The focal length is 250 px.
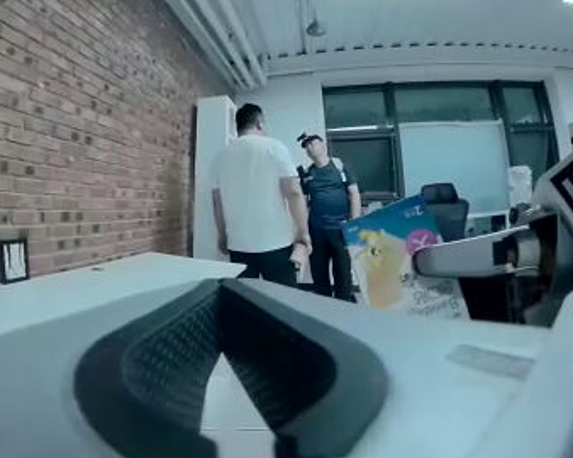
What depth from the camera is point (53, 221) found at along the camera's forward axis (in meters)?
0.754

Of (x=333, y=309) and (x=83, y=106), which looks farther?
(x=83, y=106)

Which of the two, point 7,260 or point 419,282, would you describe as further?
point 7,260

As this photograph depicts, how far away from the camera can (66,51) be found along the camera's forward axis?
0.625 metres

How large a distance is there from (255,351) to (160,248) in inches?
66.66

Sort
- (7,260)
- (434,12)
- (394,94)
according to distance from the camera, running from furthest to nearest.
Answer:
(394,94) → (434,12) → (7,260)

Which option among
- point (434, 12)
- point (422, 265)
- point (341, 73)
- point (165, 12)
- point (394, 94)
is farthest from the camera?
point (394, 94)

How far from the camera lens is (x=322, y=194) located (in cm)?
221.2

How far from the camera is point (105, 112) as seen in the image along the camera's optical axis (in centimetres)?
93.8

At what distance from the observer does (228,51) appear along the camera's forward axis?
2030 millimetres

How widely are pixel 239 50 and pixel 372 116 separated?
2057 millimetres

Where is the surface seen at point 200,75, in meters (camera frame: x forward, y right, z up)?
(1.993, -0.755, 1.422)

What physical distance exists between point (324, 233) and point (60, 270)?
75.53 inches

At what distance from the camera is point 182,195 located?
1.843 m

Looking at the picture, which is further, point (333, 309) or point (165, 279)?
point (165, 279)

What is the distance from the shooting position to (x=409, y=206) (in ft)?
0.845

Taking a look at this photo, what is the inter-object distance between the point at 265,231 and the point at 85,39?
4.506 ft

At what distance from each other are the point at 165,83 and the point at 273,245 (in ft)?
4.304

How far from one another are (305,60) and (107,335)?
3.536 metres

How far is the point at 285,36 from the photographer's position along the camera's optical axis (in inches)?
95.45

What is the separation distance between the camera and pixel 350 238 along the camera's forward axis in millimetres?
271

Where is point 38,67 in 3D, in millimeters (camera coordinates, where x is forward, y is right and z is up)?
(520, -904, 556)

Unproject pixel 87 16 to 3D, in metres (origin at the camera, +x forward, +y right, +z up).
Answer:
(0.659, -0.885, 0.952)
